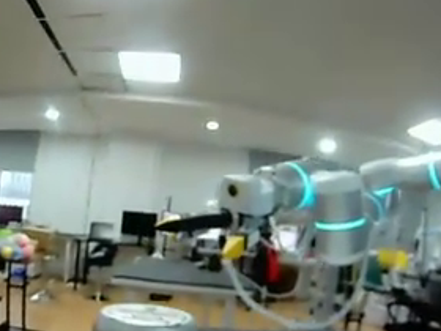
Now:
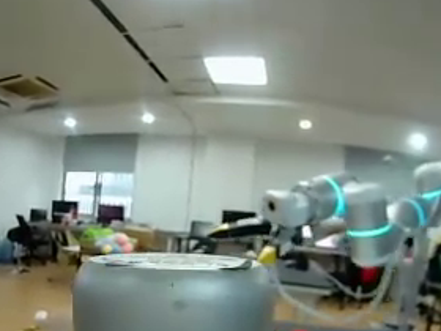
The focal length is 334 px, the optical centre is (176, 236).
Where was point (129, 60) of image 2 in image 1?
[41, 50]
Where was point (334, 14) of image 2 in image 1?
[263, 15]
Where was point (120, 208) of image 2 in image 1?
[19, 209]
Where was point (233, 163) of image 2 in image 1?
[136, 163]
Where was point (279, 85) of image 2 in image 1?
[191, 84]
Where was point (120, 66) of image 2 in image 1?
[30, 56]
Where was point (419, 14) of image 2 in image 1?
[351, 22]
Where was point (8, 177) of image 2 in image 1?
out of view
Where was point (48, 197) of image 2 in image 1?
out of view
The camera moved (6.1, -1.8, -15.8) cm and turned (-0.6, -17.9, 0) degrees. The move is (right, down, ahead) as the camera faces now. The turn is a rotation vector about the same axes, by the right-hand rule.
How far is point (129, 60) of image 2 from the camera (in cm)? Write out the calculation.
Match in image 1: (41, 50)
Lens distortion: too large to triangulate
Depth ~ 311.2 cm
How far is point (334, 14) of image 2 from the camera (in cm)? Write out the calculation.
Match in image 1: (263, 15)
Lens distortion: too large to triangulate
Depth ~ 188.3 cm
